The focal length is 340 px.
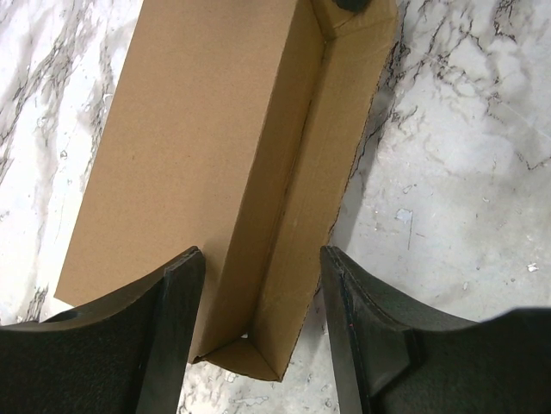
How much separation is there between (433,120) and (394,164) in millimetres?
29

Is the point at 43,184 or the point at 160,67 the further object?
the point at 43,184

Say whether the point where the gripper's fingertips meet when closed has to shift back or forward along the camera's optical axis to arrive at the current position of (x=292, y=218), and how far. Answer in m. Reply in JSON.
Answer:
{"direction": "forward", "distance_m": 0.028}

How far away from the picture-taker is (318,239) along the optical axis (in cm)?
16.9

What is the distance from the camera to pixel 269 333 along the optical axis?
172 mm

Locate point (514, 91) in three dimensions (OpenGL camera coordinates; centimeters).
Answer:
(11.3, 5.7, -16.0)

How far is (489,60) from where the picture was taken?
6.55 inches

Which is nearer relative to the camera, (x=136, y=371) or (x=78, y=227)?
(x=136, y=371)

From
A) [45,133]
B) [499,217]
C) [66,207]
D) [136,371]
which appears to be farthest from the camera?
[45,133]

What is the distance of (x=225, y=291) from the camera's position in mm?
152

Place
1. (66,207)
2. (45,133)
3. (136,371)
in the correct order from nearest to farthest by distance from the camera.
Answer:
(136,371)
(66,207)
(45,133)

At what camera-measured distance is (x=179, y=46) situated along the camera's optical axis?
0.17 meters

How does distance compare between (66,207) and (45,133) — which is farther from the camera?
(45,133)

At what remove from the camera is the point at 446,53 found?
0.570ft

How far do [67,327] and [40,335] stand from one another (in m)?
0.01

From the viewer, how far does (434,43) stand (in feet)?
0.58

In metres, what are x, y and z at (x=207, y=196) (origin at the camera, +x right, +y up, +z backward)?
(-0.032, 0.007, -0.155)

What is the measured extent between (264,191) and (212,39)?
0.260 ft

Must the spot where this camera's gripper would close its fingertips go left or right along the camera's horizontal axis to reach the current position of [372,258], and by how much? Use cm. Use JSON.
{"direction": "right", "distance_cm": 5.5}

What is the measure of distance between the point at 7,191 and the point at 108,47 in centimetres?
14.9

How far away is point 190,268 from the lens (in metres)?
0.12

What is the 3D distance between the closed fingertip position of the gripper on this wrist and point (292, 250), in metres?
0.03

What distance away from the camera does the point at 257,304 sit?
0.587 feet

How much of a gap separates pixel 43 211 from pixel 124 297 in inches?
9.11

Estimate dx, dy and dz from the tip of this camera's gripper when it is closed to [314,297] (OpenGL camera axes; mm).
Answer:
(26, -27, -32)

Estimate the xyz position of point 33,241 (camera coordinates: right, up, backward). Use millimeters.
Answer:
(-195, -23, -265)

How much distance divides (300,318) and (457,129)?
0.12 meters
